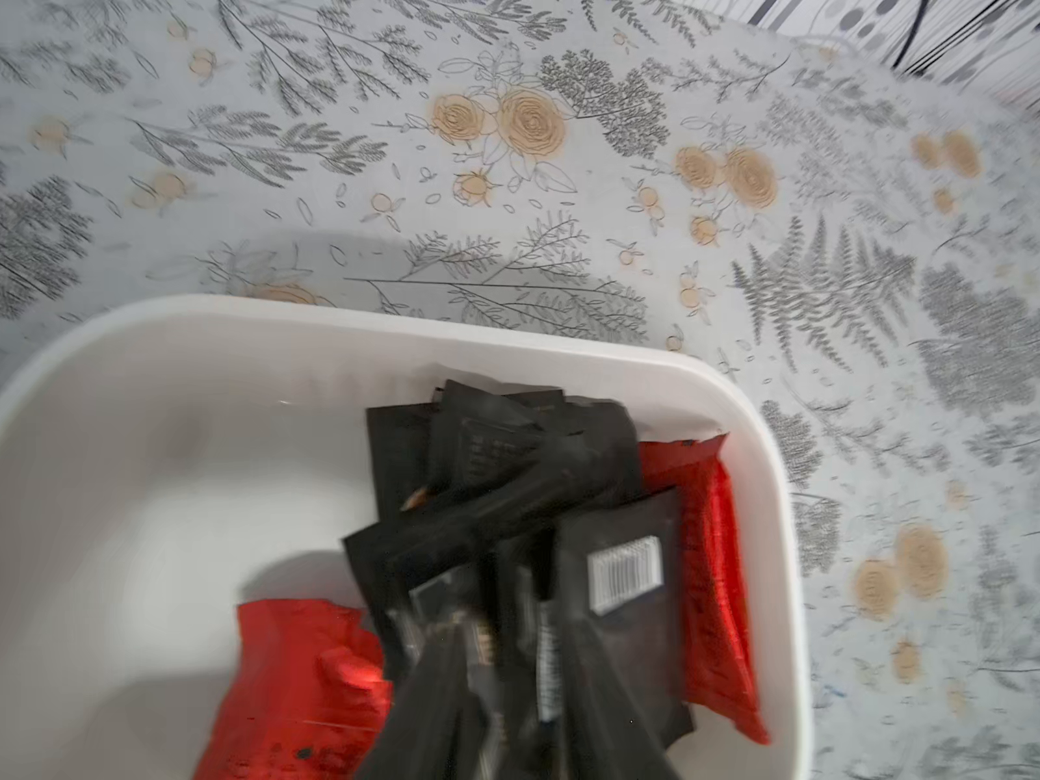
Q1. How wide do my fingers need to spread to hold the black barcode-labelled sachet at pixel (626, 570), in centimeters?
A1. 1.8 centimeters

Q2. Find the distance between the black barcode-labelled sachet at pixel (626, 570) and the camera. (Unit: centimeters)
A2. 14.8 centimeters

